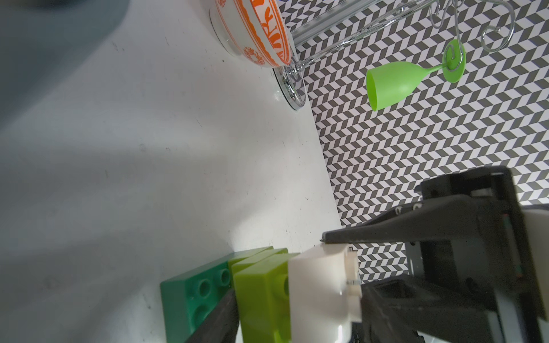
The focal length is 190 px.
left or right of the jaws: the lime green brick @ column 262, row 281
Left
